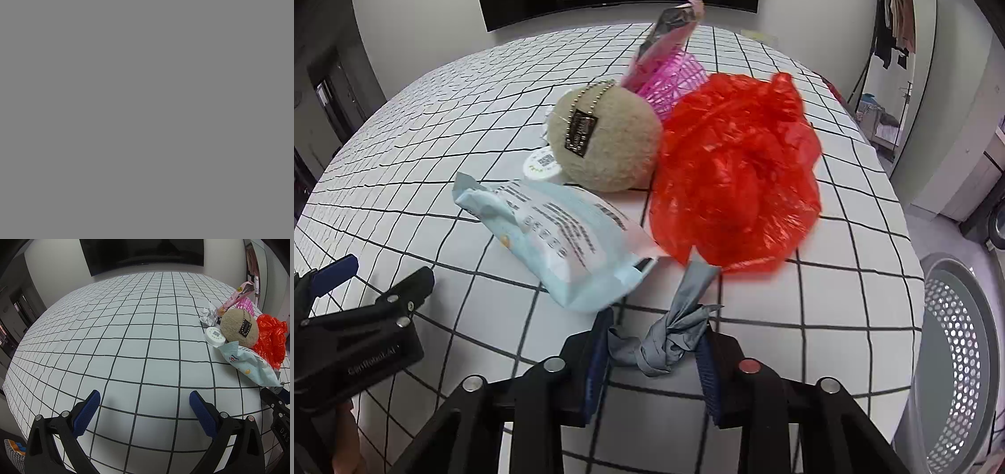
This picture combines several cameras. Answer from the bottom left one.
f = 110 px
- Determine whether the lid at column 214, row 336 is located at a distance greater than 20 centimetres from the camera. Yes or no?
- no
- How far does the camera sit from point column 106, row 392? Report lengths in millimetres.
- 134 millimetres
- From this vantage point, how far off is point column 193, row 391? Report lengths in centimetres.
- 10.4 centimetres
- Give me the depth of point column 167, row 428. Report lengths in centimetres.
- 10.1 centimetres
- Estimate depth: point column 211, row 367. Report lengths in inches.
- 5.3 inches
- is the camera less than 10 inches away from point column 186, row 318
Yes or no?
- yes
